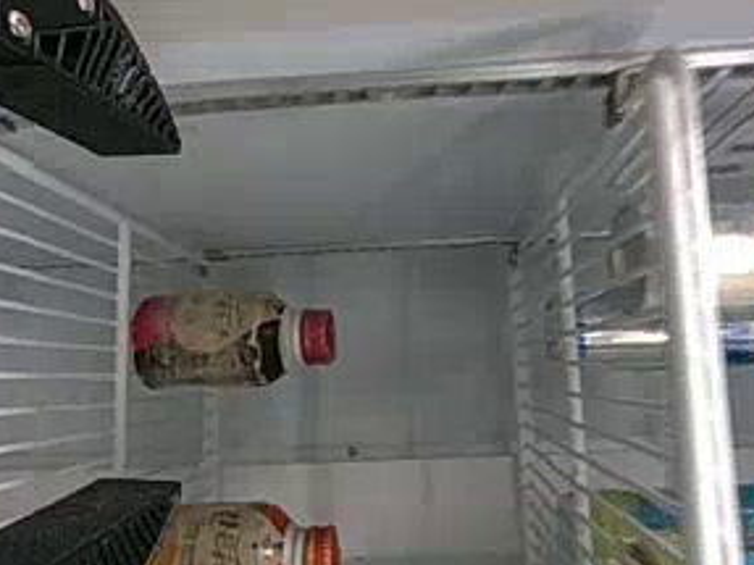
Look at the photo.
Query: Need depth of the orange-labelled bottle seen at x=235, y=558 from the camera. In mm, please.
Result: The z-distance from the camera to the orange-labelled bottle seen at x=235, y=558 is 344 millimetres.
Query: Give the depth of the red-capped bottle seen at x=224, y=337 relative to the camera. In mm, please.
Result: Seen from the camera, the red-capped bottle seen at x=224, y=337 lies at a depth of 359 millimetres.
Query: What's the end-to-end length of the red-capped bottle seen at x=224, y=337, in mm?
Result: The length of the red-capped bottle seen at x=224, y=337 is about 130 millimetres.
